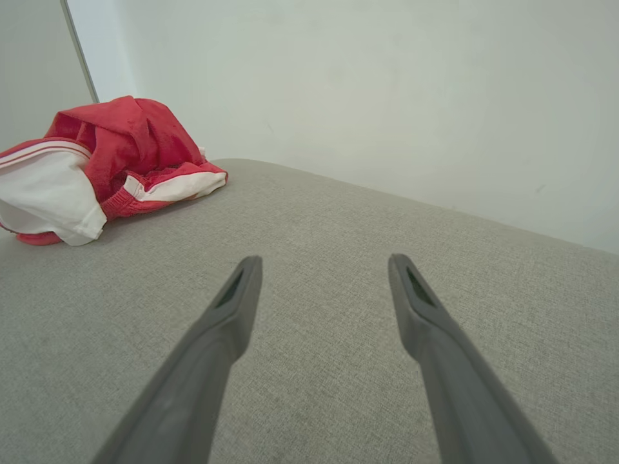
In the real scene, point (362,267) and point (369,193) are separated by 0.169 metres, point to point.
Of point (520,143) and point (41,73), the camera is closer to point (520,143).
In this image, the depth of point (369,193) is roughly 0.413 metres.
